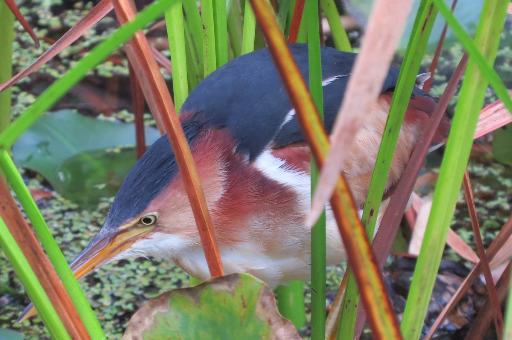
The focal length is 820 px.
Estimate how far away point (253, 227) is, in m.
0.35
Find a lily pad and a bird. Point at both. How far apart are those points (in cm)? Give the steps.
Lily pad: pixel (80, 154), depth ~ 51.3 cm
Bird: pixel (249, 172), depth ~ 35.4 cm
Difference across the image ~ 10.8 cm
Depth difference = 51.3 - 35.4 = 15.9 cm
Distance = sqrt(difference across the image**2 + depth difference**2) = sqrt(10.8**2 + 15.9**2) = 19.2 cm
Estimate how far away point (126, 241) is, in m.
0.34
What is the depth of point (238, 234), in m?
0.36
